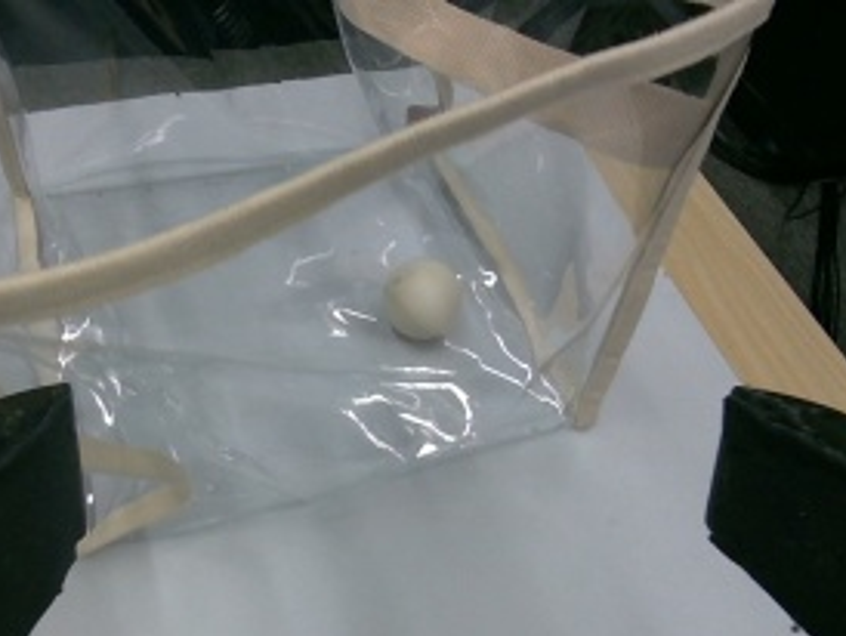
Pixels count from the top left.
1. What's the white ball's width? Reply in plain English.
About 0.036 metres.
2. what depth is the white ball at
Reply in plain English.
It's roughly 0.335 metres from the lens.
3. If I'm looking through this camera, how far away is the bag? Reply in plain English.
It's 0.365 metres away.
